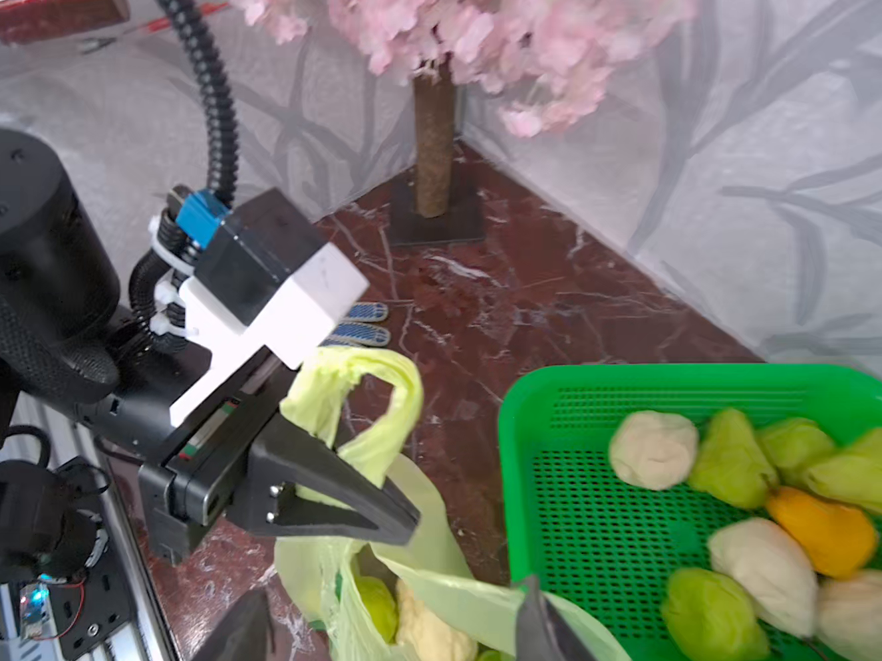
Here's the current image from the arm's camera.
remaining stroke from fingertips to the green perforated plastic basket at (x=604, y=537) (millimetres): 271
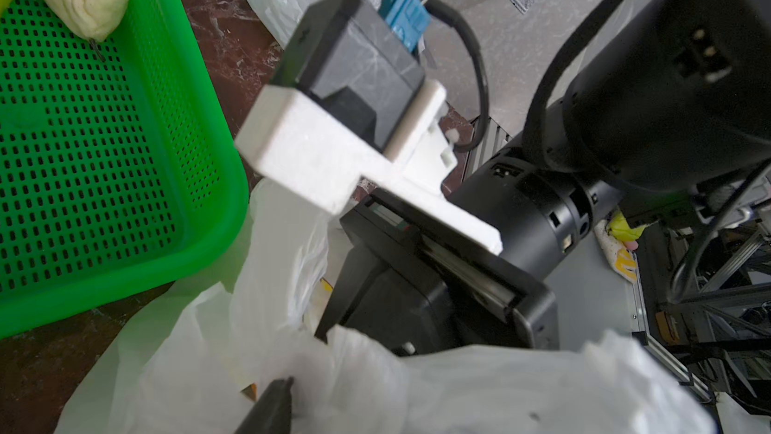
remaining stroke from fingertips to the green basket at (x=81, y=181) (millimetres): 200
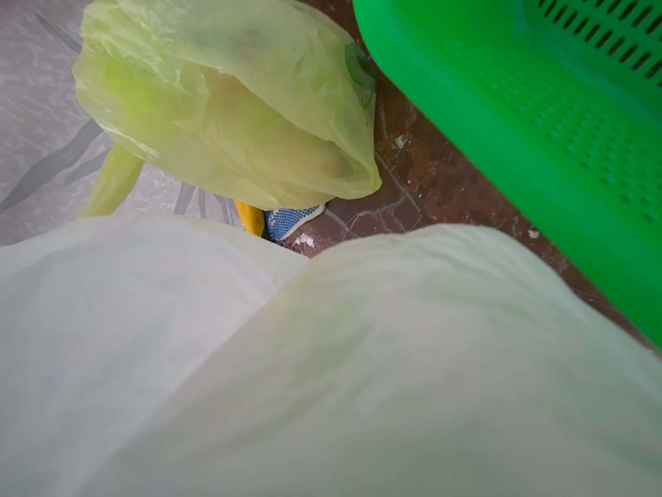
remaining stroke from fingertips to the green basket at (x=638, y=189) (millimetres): 25
